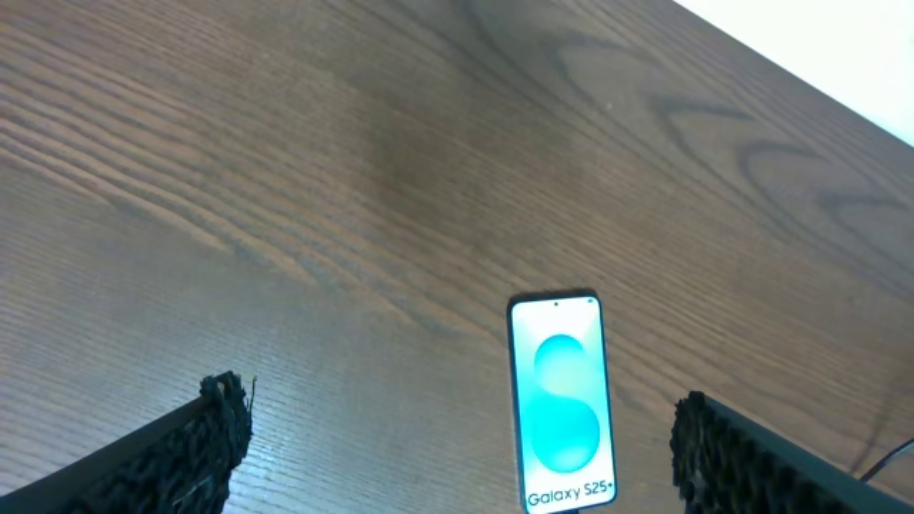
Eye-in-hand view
> How far the fingers are from the phone seen at [560, 373] (meters)? Leave out the unit.
0.269
